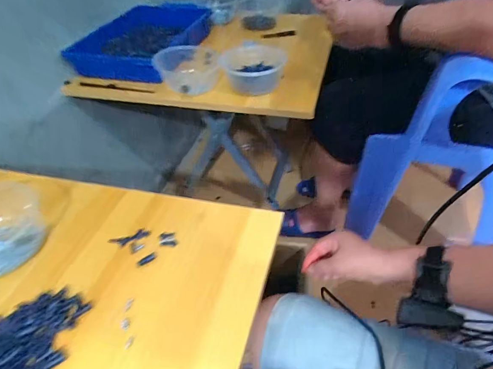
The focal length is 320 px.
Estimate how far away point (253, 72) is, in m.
0.630
